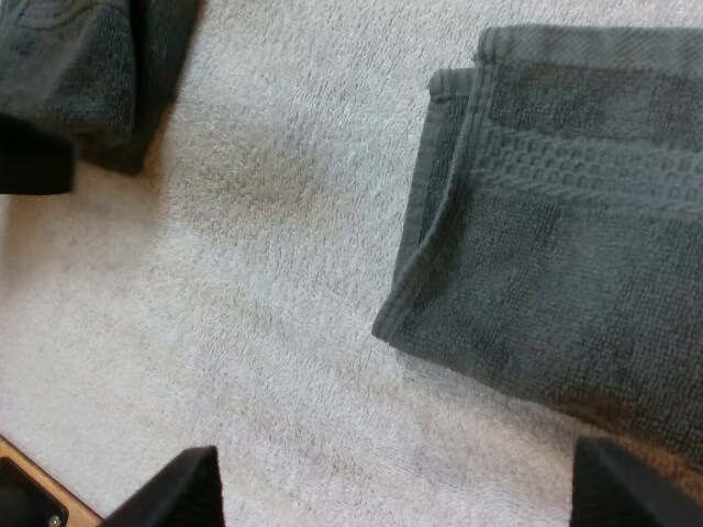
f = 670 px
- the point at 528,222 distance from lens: 28.4 centimeters
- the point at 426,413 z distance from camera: 30.9 centimeters
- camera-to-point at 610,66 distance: 27.3 centimeters
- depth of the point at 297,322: 34.6 centimeters
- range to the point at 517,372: 27.0 centimeters
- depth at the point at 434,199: 30.7 centimeters
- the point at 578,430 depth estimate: 27.6 centimeters
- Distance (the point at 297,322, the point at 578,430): 14.6 centimeters
